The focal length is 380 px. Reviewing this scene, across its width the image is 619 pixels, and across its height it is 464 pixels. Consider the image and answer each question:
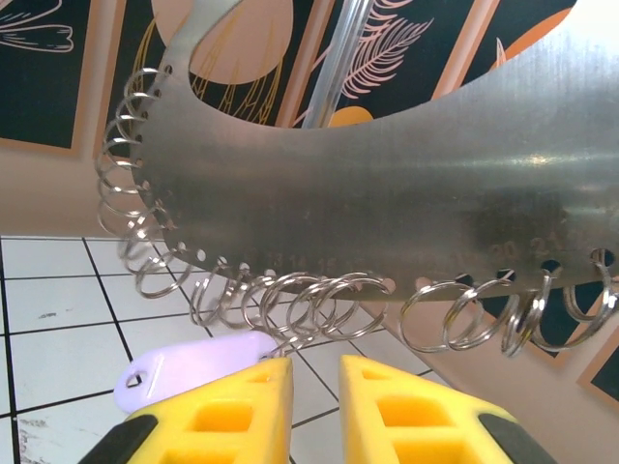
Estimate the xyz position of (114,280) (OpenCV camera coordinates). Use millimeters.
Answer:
(-261, 60, 510)

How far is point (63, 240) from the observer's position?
555 mm

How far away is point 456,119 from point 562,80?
0.02m

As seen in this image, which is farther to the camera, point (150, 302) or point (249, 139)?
point (150, 302)

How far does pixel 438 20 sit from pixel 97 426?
0.73 m

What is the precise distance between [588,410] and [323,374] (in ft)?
1.08

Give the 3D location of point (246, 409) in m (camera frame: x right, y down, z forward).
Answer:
(-0.012, 0.032, 0.070)

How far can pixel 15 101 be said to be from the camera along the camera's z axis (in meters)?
0.52

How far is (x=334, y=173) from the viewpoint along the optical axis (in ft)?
0.35

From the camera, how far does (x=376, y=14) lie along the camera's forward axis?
735 millimetres

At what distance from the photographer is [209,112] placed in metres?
0.13

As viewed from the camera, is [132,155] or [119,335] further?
[119,335]

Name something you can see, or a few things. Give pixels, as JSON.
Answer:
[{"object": "pale tag", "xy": [193, 372]}]

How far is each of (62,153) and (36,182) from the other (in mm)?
59

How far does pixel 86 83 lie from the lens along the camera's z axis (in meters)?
0.56

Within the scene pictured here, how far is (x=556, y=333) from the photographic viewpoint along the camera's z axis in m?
0.49

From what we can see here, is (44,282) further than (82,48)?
No

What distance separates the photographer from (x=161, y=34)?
0.59 metres
